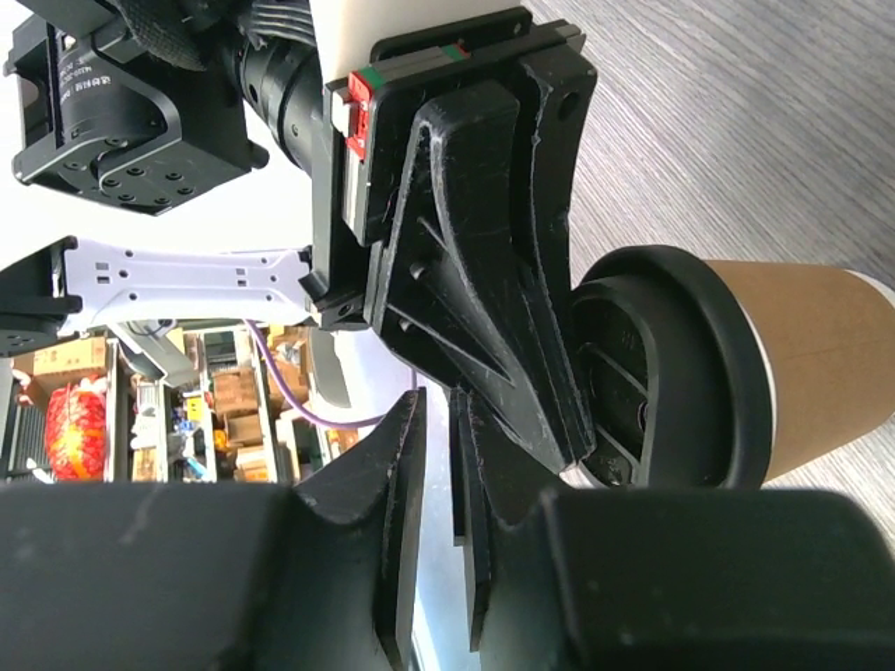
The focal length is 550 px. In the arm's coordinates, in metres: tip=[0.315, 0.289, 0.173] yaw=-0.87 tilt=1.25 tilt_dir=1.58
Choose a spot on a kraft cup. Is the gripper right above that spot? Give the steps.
Kraft cup: at (821, 320)
Where the gripper would land: (539, 387)
Offset right in the image ≈ 0.034 m
Offset up in the image ≈ 0.021 m
Image right, in the arm's axes = (cos(yaw), sin(yaw)) = (cos(-0.87), sin(-0.87)) = (0.645, -0.764)
Image up, in the arm's axes = (-sin(yaw), cos(yaw)) = (0.764, 0.645)
Move = offset right × image right + offset up × image up = 0.034 × (0.645, -0.764) + 0.021 × (0.764, 0.645) = (0.038, -0.012) m
Target = tip + move = (0.315, 0.289) + (0.038, -0.012) = (0.353, 0.277) m
Distance to move = √(0.038² + (-0.012)²) = 0.040 m
Lined up (within 0.02 m)? 0.040 ≥ 0.02, so no
